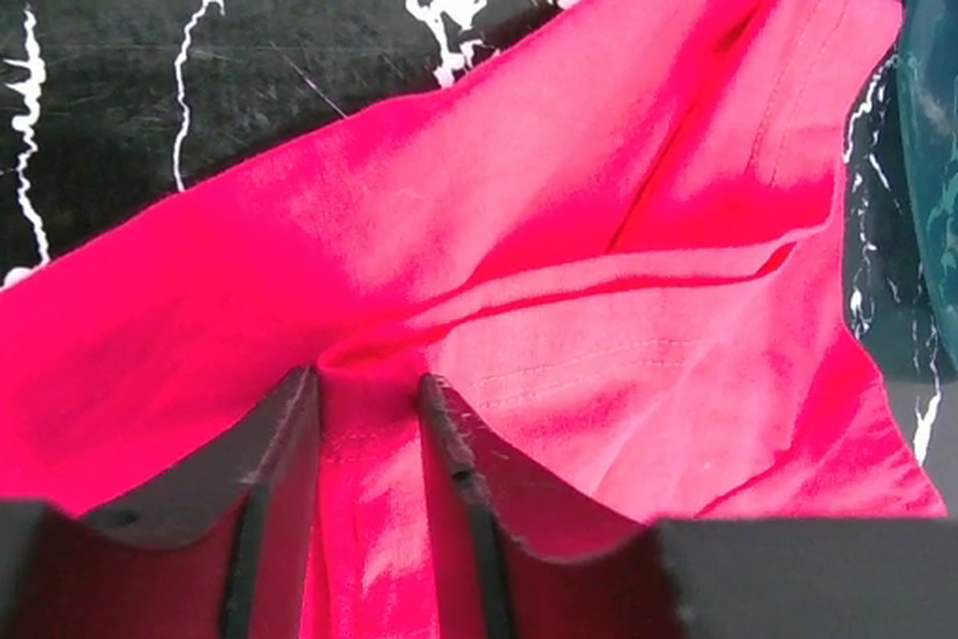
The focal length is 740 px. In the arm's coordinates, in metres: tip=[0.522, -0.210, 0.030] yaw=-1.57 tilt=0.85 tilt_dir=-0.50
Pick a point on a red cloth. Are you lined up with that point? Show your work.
Red cloth: pixel (590, 232)
Going straight down, the gripper lands at: (369, 395)
Gap right in the image ≈ 0.059 m
Gap up in the image ≈ 0.033 m
Image right, in the arm's axes = (cos(yaw), sin(yaw)) = (cos(-1.57), sin(-1.57)) = (0.001, -1.000)
Image up, in the arm's axes = (-sin(yaw), cos(yaw)) = (1.000, 0.001)
Move = gap right * image right + gap up * image up = 0.059 * (0.001, -1.000) + 0.033 * (1.000, 0.001) = (0.033, -0.059) m
Target = tip + move = (0.522, -0.210) + (0.033, -0.059) = (0.555, -0.269) m
Distance to move = sqrt(0.033^2 + (-0.059)^2) = 0.068 m
Lined up (within 0.02 m)? 0.068 >= 0.02, so no
